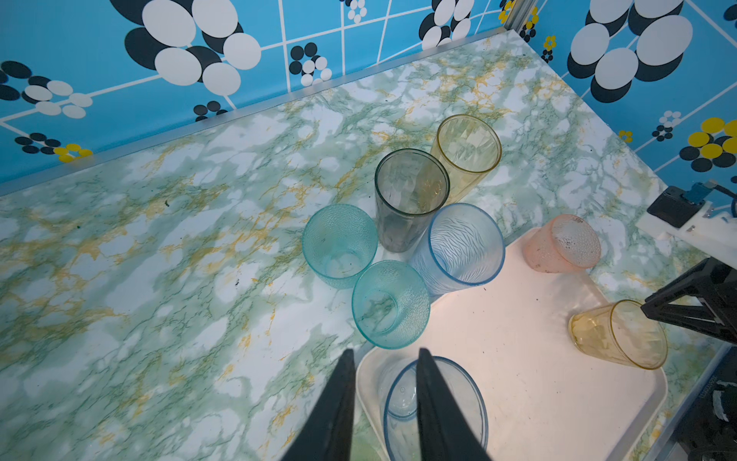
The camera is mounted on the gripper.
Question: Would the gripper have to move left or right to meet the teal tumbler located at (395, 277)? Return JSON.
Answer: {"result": "right"}

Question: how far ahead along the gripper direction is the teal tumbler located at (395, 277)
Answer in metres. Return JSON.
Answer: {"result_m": 0.150}

